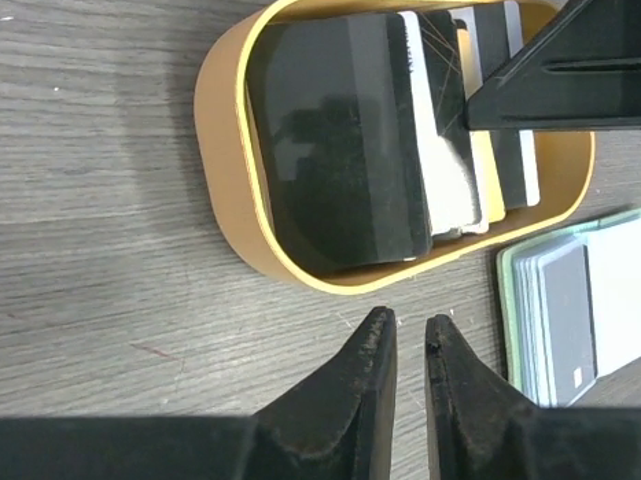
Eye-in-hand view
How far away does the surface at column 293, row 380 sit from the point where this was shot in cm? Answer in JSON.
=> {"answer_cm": 24.3}
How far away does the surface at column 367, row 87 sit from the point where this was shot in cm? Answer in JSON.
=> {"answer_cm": 20.4}
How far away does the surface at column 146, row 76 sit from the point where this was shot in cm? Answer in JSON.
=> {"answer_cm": 20.8}
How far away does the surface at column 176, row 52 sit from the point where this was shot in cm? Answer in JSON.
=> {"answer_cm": 21.2}
